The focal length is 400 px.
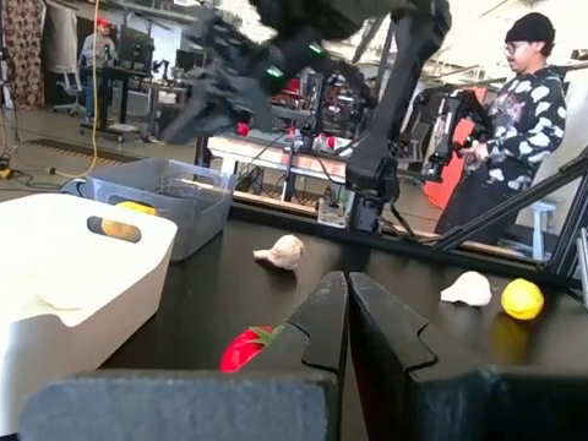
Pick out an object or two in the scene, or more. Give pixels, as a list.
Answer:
- person (512, 116)

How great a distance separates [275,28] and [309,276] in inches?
11.81

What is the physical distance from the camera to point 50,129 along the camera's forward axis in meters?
4.161

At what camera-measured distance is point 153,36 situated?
13.629 ft

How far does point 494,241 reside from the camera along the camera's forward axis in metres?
0.699

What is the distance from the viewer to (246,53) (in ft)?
1.402

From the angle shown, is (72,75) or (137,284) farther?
(72,75)

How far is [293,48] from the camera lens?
44.6 cm

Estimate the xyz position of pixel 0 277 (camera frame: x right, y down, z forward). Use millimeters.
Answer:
(-236, 46, 329)

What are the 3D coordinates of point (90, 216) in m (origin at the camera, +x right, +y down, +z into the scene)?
(-0.192, -0.004, 0.383)

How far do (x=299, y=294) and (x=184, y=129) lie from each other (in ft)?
0.745

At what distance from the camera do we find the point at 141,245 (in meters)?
0.377

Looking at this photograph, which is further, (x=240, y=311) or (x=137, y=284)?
(x=240, y=311)

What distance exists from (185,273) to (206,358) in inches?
5.98

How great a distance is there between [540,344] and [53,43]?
5.089m

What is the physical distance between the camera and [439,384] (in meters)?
0.048

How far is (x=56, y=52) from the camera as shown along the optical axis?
4.241 m
